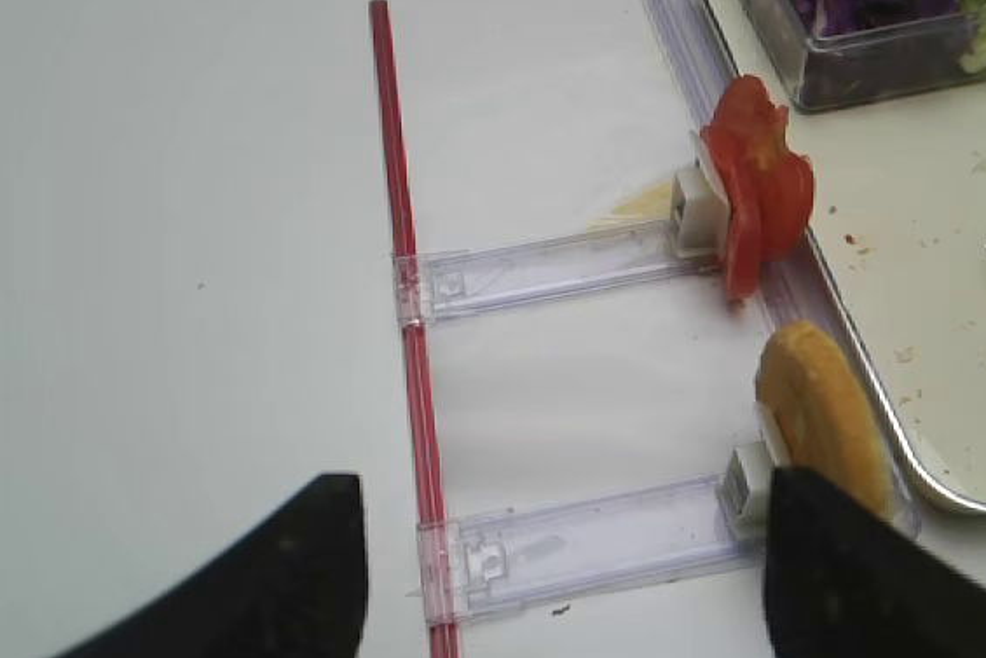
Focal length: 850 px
Moving straight along its axis, the tool tip reaches the level of the tray @ (932, 180) after 31.7 cm.
Relative to the end effector, the tray @ (932, 180) falls on the right.
